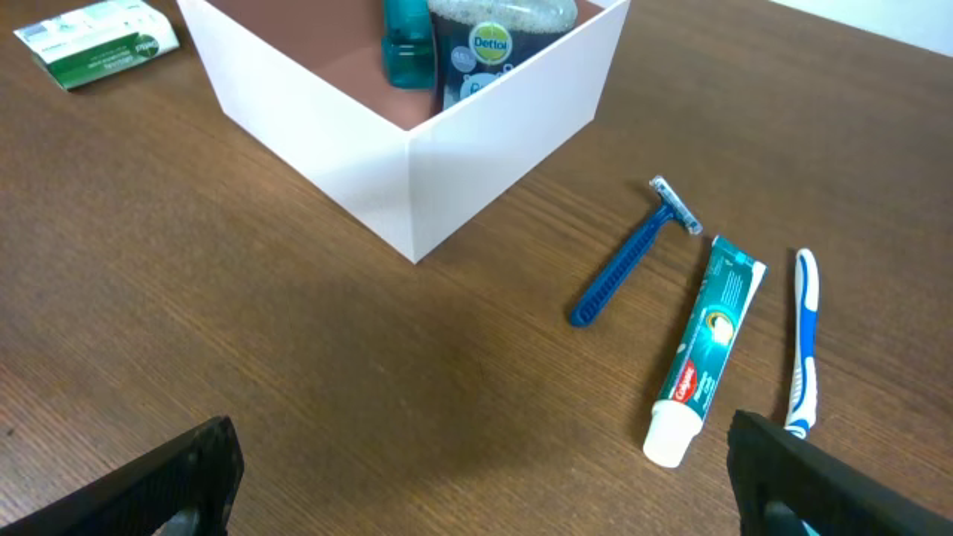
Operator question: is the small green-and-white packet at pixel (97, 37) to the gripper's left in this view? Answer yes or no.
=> Yes.
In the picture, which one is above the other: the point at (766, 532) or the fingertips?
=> The fingertips.
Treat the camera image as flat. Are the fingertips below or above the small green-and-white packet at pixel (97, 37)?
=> Below.
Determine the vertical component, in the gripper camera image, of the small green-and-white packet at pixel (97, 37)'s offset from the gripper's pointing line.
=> Up: 78 mm.
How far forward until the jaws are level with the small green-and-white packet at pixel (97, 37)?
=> 308 mm.
